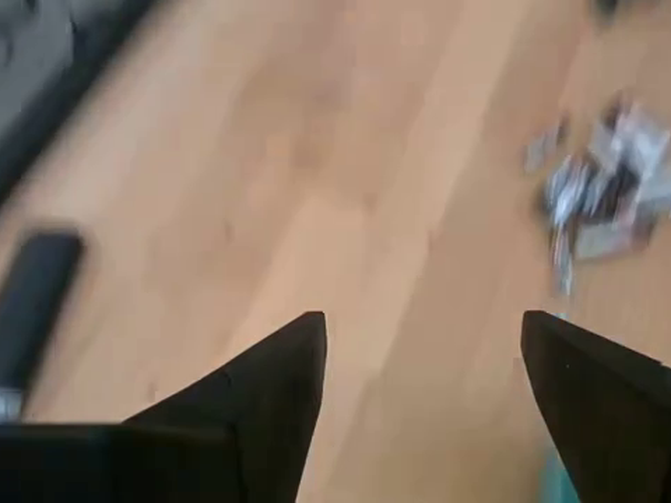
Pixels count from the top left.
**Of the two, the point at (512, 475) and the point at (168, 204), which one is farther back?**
the point at (168, 204)

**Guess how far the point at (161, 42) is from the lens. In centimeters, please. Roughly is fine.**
39cm

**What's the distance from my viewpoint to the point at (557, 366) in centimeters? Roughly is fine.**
8cm

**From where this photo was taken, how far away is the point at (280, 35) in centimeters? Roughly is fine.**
37cm

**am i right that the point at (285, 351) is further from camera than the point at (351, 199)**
no

